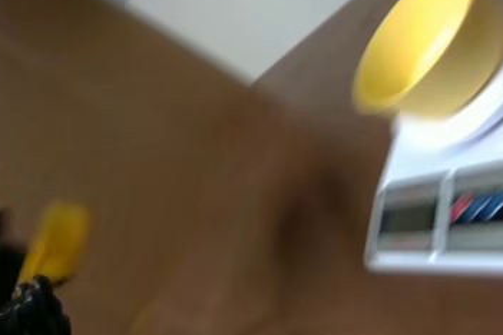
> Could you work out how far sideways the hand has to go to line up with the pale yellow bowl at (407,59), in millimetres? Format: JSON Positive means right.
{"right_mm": 100}
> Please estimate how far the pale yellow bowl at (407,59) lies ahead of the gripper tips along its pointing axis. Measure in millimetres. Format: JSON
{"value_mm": 297}
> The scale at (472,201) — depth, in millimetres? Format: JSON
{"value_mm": 284}
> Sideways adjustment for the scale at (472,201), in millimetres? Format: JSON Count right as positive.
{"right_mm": 117}
